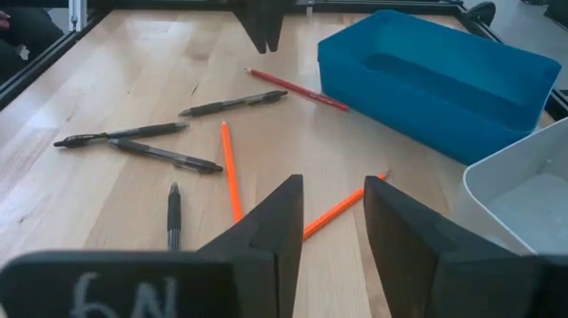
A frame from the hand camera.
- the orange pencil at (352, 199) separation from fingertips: 19.7 centimeters
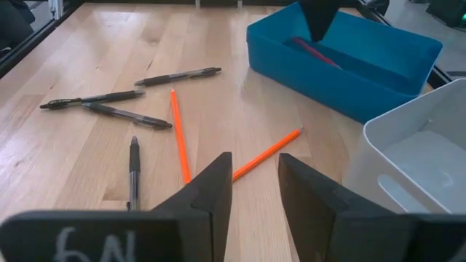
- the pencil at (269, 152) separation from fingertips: 18.4 centimeters
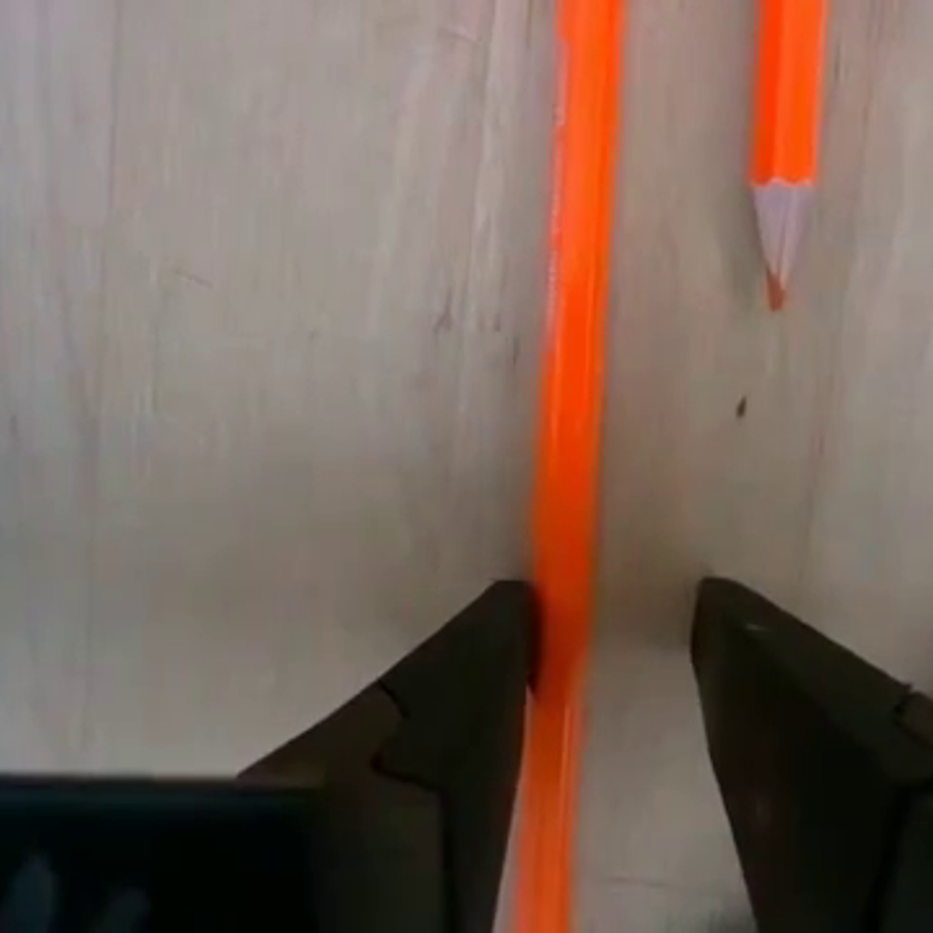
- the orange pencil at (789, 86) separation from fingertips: 6.6 centimeters
